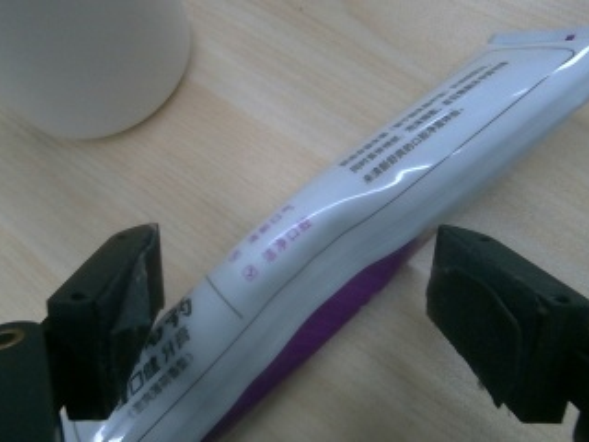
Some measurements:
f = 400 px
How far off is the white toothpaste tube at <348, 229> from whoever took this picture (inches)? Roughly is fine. Somewhere near 4 inches.
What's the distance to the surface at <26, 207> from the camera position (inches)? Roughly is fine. Around 5 inches.
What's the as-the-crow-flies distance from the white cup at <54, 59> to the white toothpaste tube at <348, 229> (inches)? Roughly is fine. I get 3 inches.
